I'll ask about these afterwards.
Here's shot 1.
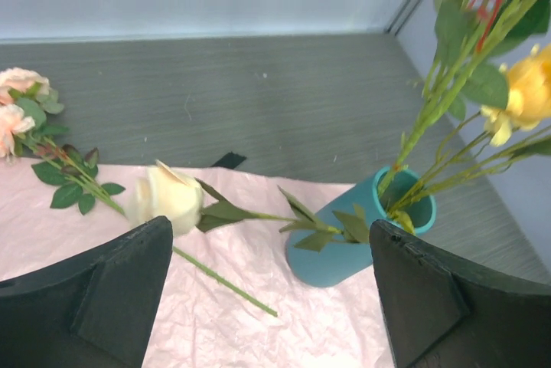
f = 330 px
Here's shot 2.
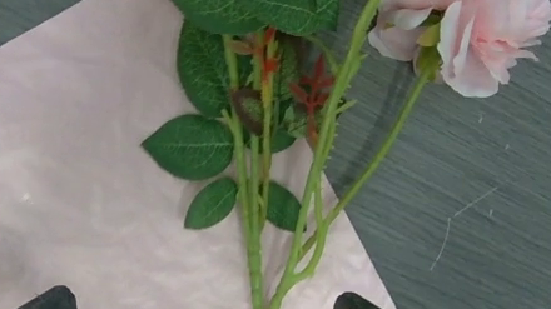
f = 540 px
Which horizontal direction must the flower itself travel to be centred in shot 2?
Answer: Left.
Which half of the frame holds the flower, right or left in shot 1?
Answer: Left.
